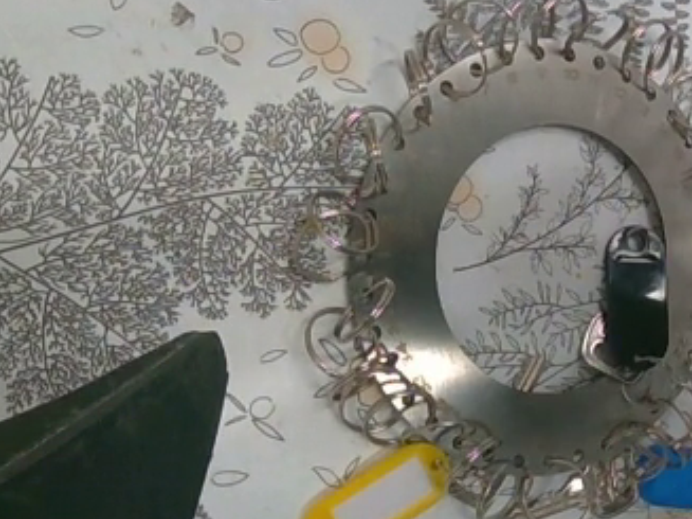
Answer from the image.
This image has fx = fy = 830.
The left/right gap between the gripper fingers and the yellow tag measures 1.8cm to the left.
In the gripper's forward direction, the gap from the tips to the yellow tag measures 2.6cm.
